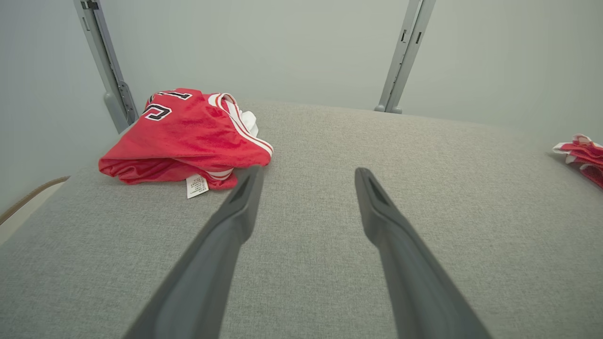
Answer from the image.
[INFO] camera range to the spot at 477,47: 76 cm.
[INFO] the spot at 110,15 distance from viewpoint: 72 cm.
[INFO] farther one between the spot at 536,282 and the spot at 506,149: The spot at 506,149.
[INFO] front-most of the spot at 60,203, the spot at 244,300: The spot at 244,300.
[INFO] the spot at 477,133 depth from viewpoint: 48 cm.
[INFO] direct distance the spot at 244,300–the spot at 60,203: 26 cm.
